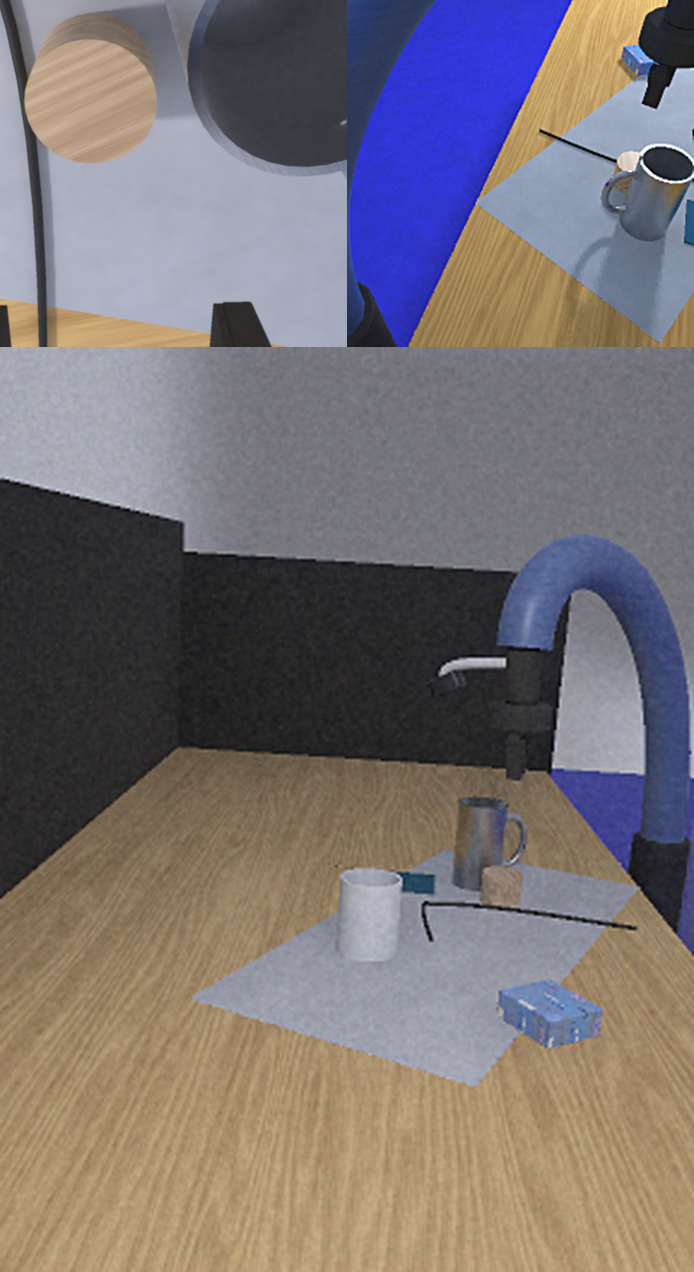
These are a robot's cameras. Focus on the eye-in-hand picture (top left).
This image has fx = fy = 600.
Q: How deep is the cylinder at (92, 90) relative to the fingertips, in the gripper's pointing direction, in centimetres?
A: 12.5 cm.
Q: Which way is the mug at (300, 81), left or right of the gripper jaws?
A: Right.
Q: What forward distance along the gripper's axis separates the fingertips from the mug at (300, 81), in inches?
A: 4.2 in.
